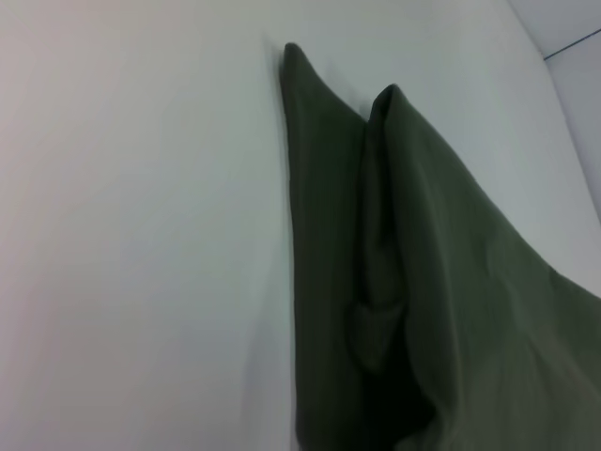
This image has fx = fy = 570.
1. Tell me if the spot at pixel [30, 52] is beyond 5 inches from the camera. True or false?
True
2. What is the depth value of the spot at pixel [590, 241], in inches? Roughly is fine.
33 inches
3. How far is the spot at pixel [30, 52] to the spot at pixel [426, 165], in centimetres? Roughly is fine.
20 centimetres
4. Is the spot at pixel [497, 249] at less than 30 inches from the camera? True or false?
True
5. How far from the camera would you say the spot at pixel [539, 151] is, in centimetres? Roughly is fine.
78 centimetres
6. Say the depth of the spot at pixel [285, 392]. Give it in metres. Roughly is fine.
0.20 metres
